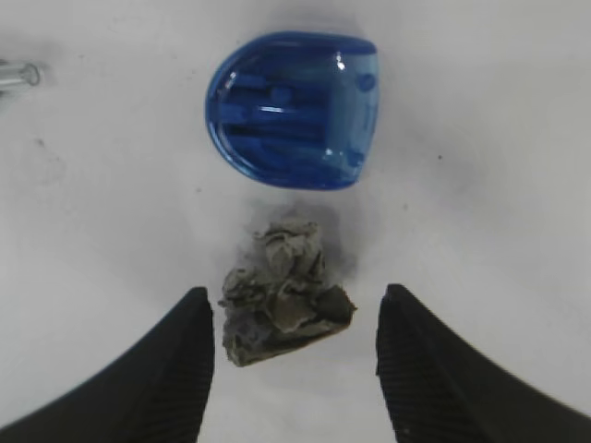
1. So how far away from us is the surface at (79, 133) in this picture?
0.125 metres
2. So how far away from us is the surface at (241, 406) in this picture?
0.164 metres
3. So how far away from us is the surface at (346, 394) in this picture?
0.161 metres
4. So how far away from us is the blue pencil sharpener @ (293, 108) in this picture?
0.107 metres
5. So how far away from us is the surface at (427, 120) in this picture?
0.123 metres
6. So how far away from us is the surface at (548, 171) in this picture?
0.128 metres
